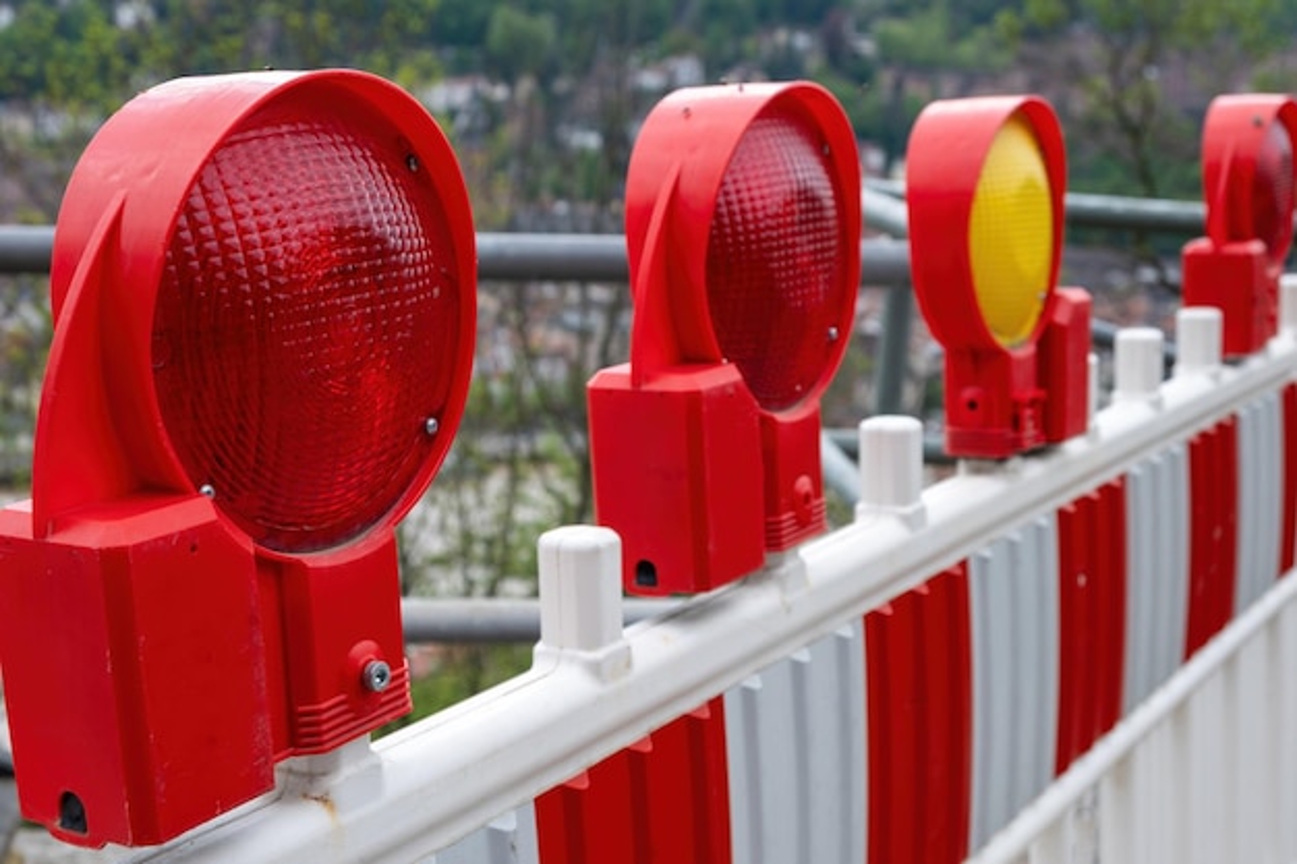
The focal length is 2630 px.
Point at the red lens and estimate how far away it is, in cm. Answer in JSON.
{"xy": [307, 324], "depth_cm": 126.5}
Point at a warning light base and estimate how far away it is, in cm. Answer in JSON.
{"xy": [678, 477], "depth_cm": 152.7}
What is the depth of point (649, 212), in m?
1.530
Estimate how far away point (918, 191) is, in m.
1.846
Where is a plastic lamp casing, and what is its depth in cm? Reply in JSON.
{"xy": [726, 332], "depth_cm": 158.8}
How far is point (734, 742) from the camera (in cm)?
157.1
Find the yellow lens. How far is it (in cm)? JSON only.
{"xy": [1012, 235], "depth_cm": 191.6}
